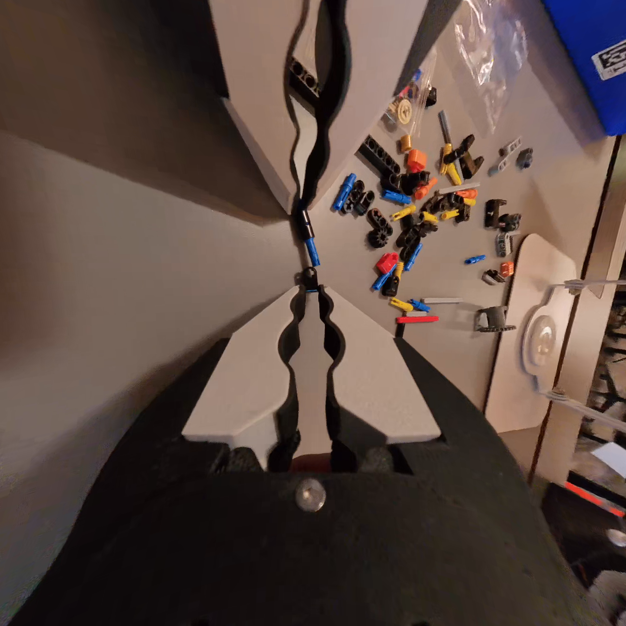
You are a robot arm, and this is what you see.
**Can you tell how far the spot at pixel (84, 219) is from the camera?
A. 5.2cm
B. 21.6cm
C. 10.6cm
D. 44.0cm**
C

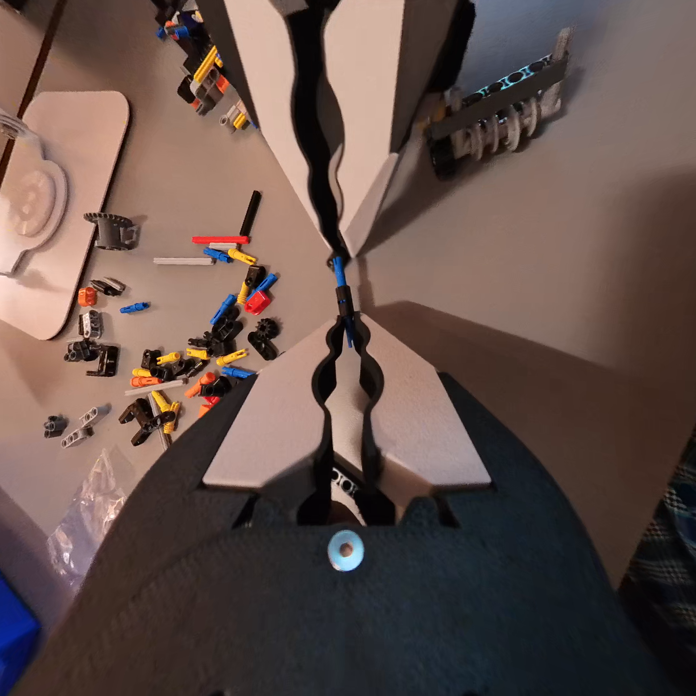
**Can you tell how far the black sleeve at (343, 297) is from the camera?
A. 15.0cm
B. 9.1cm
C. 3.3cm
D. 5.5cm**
A

